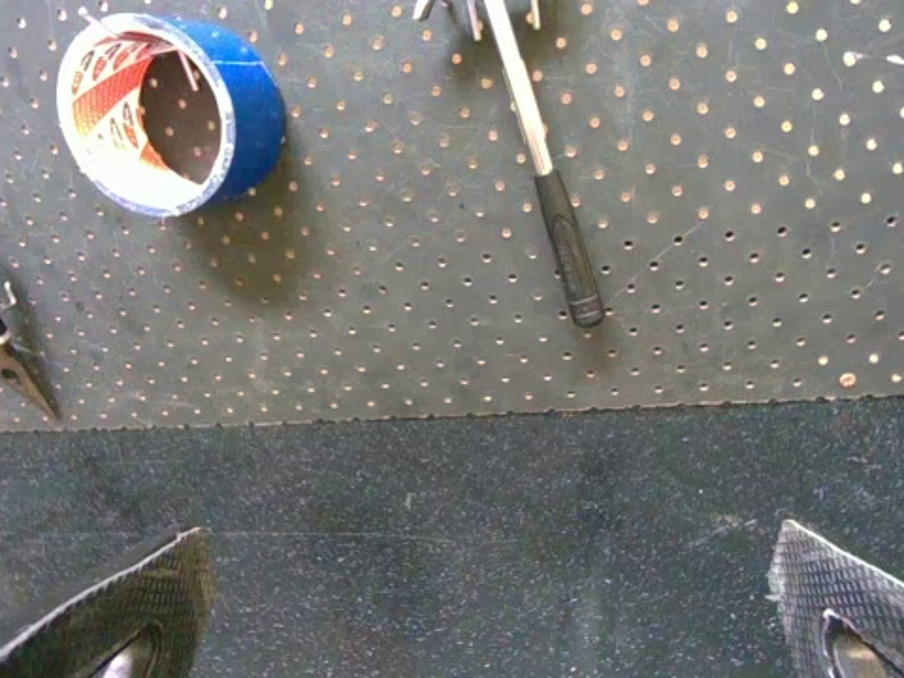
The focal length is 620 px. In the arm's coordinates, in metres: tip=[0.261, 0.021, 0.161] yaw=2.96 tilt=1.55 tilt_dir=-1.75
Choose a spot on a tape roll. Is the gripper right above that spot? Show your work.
Tape roll: at (115, 53)
Going straight down, the gripper lands: below the image
Error right in the image ~ -0.171 m
Error up in the image ~ 0.243 m
Image right, in the arm's axes = (cos(yaw), sin(yaw)) = (cos(2.96), sin(2.96)) = (-0.984, 0.181)
Image up, in the arm's axes = (-sin(yaw), cos(yaw)) = (-0.181, -0.984)
Move = error right * image right + error up * image up = -0.171 * (-0.984, 0.181) + 0.243 * (-0.181, -0.984) = (0.124, -0.270) m
New position = tip + move = (0.261, 0.021) + (0.124, -0.270) = (0.385, -0.249) m
Length of the move = sqrt(0.124**2 + (-0.270)**2) = 0.297 m
Lined up (within 0.02 m)? 0.297 >= 0.02, so no
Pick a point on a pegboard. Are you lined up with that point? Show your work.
Pegboard: at (823, 153)
Going straight down, the gripper lands: below the image
Error right in the image ~ 0.155 m
Error up in the image ~ 0.234 m
Image right, in the arm's axes = (cos(yaw), sin(yaw)) = (cos(2.96), sin(2.96)) = (-0.984, 0.181)
Image up, in the arm's axes = (-sin(yaw), cos(yaw)) = (-0.181, -0.984)
Move = error right * image right + error up * image up = 0.155 * (-0.984, 0.181) + 0.234 * (-0.181, -0.984) = (-0.195, -0.202) m
New position = tip + move = (0.261, 0.021) + (-0.195, -0.202) = (0.066, -0.181) m
Length of the move = sqrt((-0.195)**2 + (-0.202)**2) = 0.281 m
Lined up (within 0.02 m)? 0.281 >= 0.02, so no
